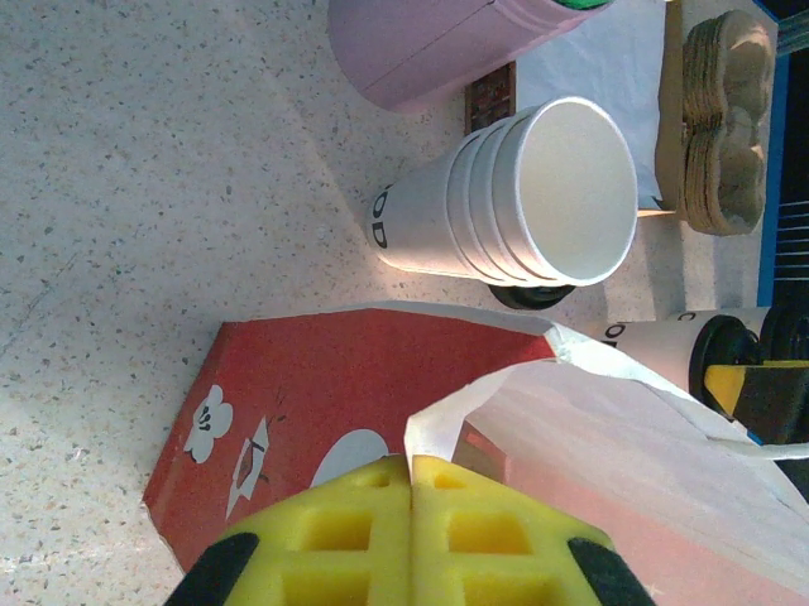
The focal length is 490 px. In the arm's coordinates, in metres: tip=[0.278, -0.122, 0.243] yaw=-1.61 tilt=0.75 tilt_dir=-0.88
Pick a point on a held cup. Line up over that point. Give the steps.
Held cup: pixel (651, 347)
Going straight down, the gripper lands at: (187, 359)
Error right in the image ~ 0.342 m
Error up in the image ~ -0.003 m
Image right, in the arm's axes = (cos(yaw), sin(yaw)) = (cos(-1.61), sin(-1.61)) = (-0.039, -0.999)
Image up, in the arm's axes = (-sin(yaw), cos(yaw)) = (0.999, -0.039)
Move = error right * image right + error up * image up = 0.342 * (-0.039, -0.999) + (-0.003) * (0.999, -0.039) = (-0.016, -0.342) m
New position = tip + move = (0.278, -0.122) + (-0.016, -0.342) = (0.262, -0.464) m
Distance to move = sqrt((-0.016)**2 + (-0.342)**2) = 0.342 m
Lined up already (within 0.02 m)? 0.342 >= 0.02, so no
